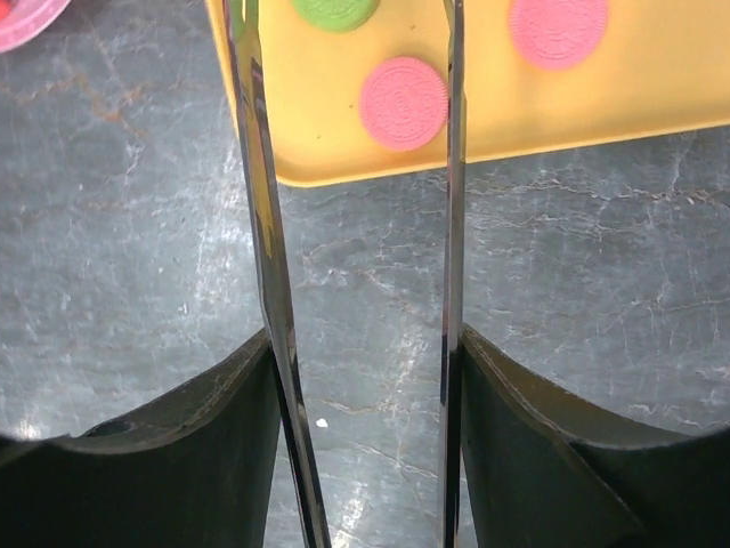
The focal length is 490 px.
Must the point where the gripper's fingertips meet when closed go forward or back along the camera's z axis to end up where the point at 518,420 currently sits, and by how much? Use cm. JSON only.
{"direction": "back", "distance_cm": 7.0}

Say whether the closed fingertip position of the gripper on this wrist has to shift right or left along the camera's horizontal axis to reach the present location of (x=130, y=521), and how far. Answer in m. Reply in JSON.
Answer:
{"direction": "left", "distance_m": 0.028}

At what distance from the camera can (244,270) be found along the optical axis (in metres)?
0.286

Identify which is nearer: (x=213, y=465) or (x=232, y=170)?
(x=213, y=465)

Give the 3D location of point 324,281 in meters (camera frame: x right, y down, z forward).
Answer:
(-0.023, 0.004, 0.284)

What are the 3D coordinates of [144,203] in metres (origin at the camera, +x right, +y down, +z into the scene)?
(-0.124, -0.040, 0.279)

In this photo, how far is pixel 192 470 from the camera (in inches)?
2.83

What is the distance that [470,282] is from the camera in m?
0.277

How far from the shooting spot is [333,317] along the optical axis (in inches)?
11.45

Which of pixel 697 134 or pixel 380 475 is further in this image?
pixel 380 475

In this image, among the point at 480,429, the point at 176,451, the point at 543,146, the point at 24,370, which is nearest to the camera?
the point at 176,451

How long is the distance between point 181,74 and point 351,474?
260 mm

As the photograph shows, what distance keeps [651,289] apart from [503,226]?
0.091 meters

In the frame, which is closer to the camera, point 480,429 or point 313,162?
point 480,429

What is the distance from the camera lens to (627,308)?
0.274 meters

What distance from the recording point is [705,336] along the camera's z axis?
0.275m

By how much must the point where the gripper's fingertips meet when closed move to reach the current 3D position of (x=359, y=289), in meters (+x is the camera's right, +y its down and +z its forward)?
(-0.004, -0.009, 0.135)

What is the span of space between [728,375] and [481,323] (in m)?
0.148

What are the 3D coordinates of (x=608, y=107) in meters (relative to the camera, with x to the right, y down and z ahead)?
(0.121, -0.082, 0.240)

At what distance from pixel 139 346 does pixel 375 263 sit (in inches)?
6.21

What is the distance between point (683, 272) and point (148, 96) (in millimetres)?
304

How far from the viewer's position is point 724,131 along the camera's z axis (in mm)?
242

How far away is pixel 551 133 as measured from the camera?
24.6cm

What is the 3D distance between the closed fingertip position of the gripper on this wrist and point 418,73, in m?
0.147

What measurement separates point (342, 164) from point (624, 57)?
14.7cm

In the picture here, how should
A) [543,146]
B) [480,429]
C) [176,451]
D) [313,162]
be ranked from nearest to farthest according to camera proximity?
[176,451] < [480,429] < [543,146] < [313,162]

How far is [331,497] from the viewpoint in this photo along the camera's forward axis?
331mm
